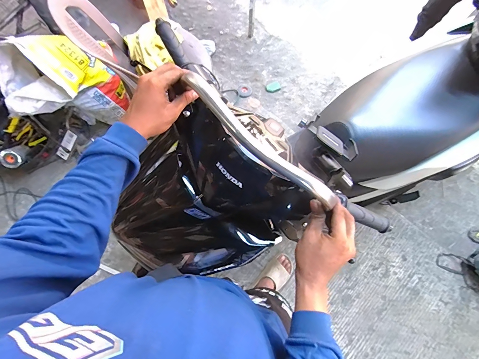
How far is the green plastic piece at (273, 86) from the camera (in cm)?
169.9
